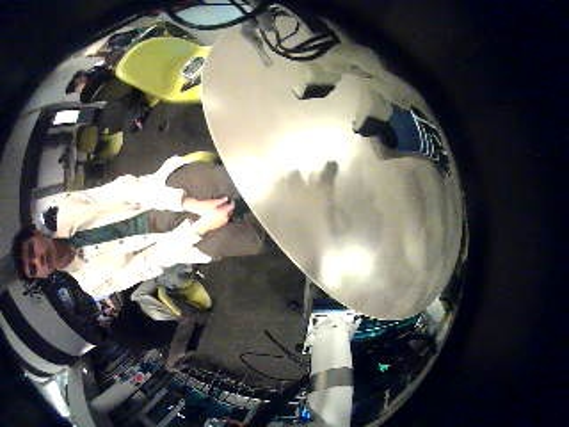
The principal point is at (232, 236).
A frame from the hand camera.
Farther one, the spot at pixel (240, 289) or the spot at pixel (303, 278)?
The spot at pixel (240, 289)
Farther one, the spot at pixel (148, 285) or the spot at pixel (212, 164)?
The spot at pixel (148, 285)
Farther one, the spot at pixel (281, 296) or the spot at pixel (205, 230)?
The spot at pixel (281, 296)
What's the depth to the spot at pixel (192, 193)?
47.5 centimetres
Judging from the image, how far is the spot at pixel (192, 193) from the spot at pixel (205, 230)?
15.0 centimetres
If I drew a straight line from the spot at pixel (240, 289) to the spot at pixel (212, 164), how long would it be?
112.9 centimetres
